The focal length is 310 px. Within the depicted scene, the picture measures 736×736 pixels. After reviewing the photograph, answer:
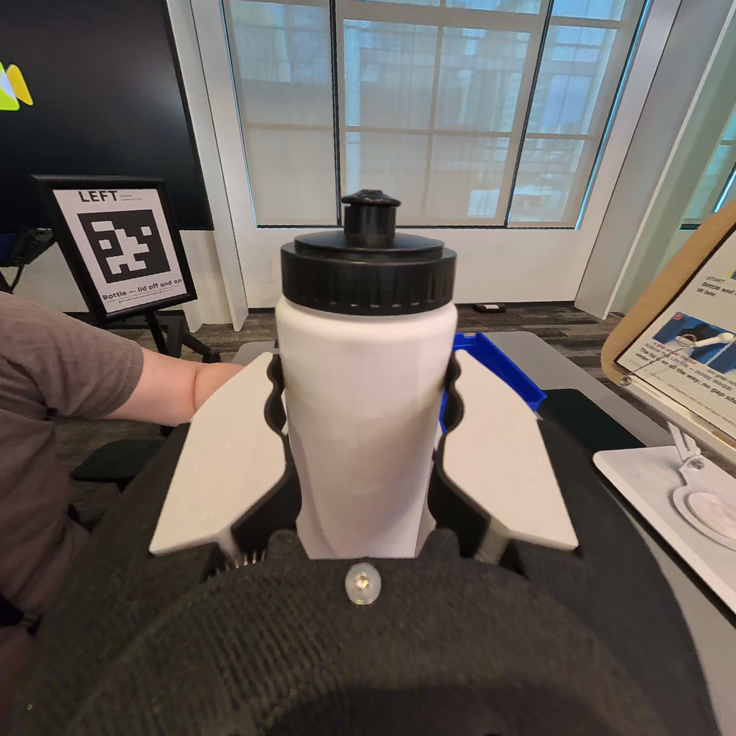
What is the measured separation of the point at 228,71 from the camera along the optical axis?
2.140m

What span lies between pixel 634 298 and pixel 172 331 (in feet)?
12.763

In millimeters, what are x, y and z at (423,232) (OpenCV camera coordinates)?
(502, -1233, 2801)

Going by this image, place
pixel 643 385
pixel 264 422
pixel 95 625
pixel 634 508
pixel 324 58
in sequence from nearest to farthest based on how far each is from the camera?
1. pixel 95 625
2. pixel 264 422
3. pixel 643 385
4. pixel 634 508
5. pixel 324 58

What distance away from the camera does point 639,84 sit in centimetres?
242.1

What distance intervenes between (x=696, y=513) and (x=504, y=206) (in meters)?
3.092

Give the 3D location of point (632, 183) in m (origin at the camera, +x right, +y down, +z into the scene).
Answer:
(2.235, -1.561, 2.611)

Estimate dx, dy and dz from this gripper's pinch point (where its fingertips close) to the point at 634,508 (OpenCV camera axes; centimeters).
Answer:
(32.6, 17.7, 22.9)

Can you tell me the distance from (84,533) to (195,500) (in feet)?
1.717

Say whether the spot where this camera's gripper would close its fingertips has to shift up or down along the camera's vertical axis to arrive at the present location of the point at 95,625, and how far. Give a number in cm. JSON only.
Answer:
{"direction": "down", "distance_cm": 4.7}

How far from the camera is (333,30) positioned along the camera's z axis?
2.148m

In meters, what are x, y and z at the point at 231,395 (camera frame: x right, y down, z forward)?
(-0.044, 0.009, 0.100)

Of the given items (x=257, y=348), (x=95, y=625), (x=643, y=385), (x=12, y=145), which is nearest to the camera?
(x=95, y=625)

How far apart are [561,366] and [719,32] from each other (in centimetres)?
315.2

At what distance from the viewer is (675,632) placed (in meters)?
0.048

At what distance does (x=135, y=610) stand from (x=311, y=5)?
10.562 ft

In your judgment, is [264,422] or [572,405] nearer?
[264,422]

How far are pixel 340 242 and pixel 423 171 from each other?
3.048 m

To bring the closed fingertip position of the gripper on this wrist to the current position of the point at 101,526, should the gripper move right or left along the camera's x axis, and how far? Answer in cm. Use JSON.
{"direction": "left", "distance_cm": 5.2}

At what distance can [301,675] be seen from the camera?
0.041 meters

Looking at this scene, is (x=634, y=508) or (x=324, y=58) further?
(x=324, y=58)

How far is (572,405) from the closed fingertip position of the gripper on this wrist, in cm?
55.9

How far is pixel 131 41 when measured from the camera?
39.07 inches

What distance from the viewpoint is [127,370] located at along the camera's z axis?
1.222ft

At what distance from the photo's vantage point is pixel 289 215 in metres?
2.668

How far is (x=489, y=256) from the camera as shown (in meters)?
2.967

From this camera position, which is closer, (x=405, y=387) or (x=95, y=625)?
(x=95, y=625)
